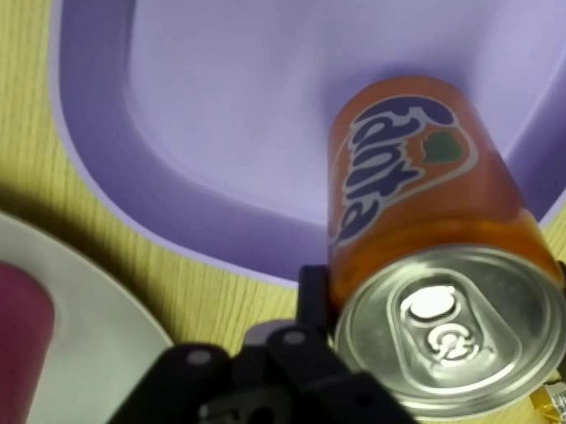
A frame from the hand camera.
Would you say the surface at (549, 204) or the orange Fanta can located at (407, 174) is farther from the camera?
1: the surface at (549, 204)
2: the orange Fanta can located at (407, 174)
-> 1: the surface at (549, 204)
What's the as-the-crow-flies distance from the surface at (485, 399) to the surface at (224, 423)?
1: 7.0 cm
2: 4.4 cm
-> 1: 7.0 cm
Where along the depth axis is the surface at (311, 172), counting from the camera?
1: 24.5 cm
2: 39.0 cm
3: 15.4 cm
4: 61.9 cm
-> 1: 24.5 cm
Less than 30 cm between the lens and the surface at (485, 399)?
1: No
2: Yes
-> 2: Yes
Tell which is farther away: the surface at (340, 372) or the surface at (88, 3).
1: the surface at (340, 372)
2: the surface at (88, 3)
-> 2: the surface at (88, 3)
What is the distance between the surface at (218, 188) and the orange Fanta can located at (407, 174), measured point to point?
1: 2.7 cm
2: 11.1 cm
3: 22.4 cm
4: 5.5 cm
-> 2: 11.1 cm
Are the camera and the surface at (218, 188) separated by more than 19 cm?
1: Yes
2: No
-> 1: Yes
Checking: how far is the surface at (340, 372) from the surface at (88, 3)?
1: 7.1 cm
2: 14.9 cm
-> 2: 14.9 cm
